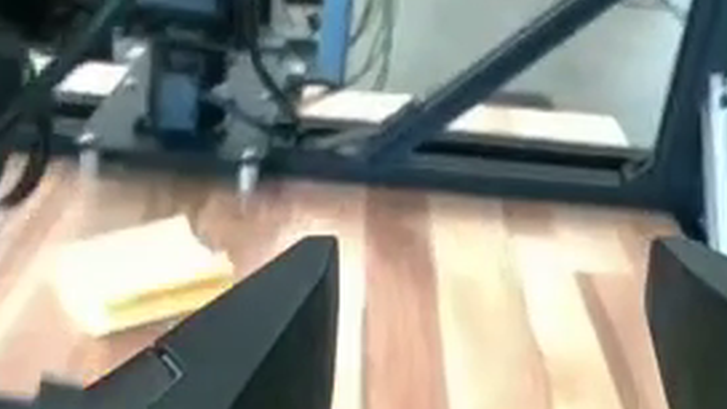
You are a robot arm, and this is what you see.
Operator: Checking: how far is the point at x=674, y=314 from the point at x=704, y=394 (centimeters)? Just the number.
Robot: 1.0
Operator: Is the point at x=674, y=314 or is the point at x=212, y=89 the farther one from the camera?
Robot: point at x=212, y=89
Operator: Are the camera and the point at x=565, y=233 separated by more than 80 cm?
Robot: No.
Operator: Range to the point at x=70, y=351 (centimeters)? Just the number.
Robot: 44.6
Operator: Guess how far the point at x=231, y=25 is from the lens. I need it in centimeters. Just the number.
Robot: 58.2
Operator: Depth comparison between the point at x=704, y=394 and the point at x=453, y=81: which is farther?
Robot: point at x=453, y=81
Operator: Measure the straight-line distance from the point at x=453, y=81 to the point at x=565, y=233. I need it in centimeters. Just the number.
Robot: 13.1
